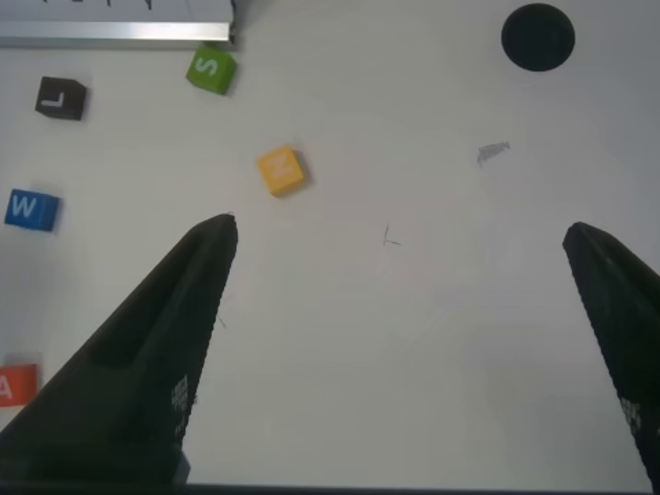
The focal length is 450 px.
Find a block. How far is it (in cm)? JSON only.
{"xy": [61, 98], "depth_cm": 35.7}
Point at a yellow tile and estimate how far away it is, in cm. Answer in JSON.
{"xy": [278, 164], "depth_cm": 34.3}
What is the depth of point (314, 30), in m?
0.369
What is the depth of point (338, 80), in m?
0.364
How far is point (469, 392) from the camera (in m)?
0.334
